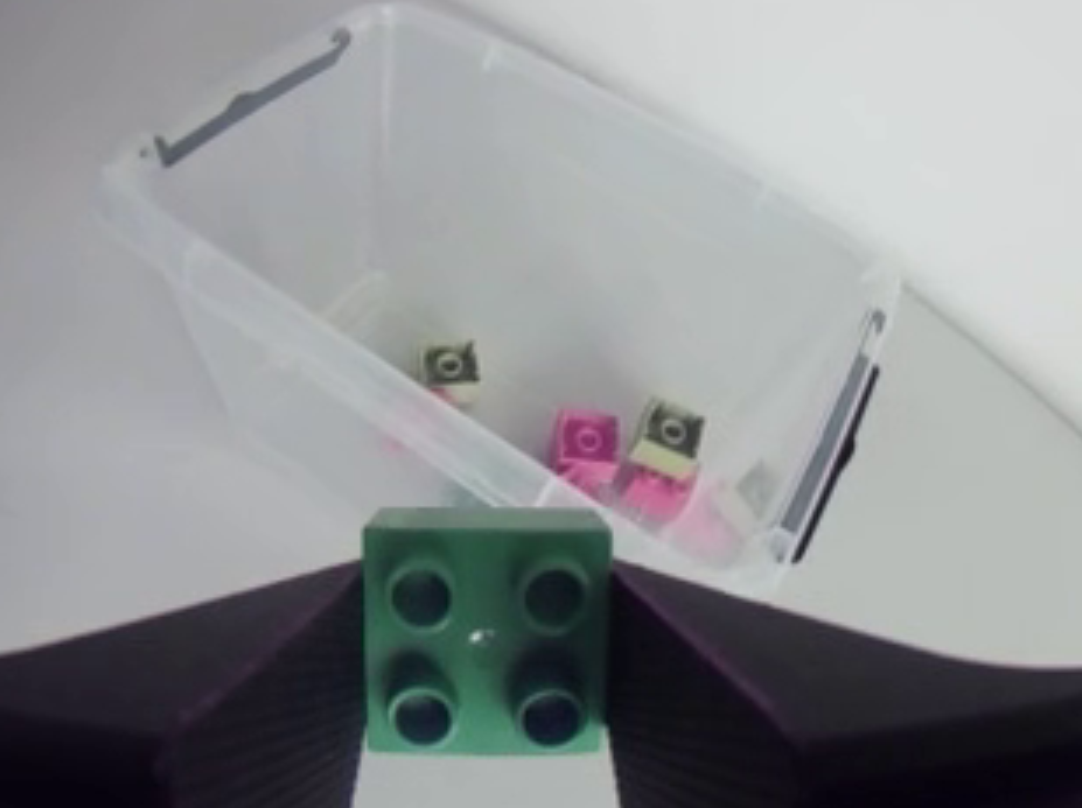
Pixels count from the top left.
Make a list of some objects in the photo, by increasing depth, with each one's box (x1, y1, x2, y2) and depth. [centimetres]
1. pink toy block: [620, 469, 693, 525], 40.5 cm
2. pink toy block: [550, 409, 620, 483], 41.8 cm
3. clear plastic bin: [102, 3, 900, 595], 46.8 cm

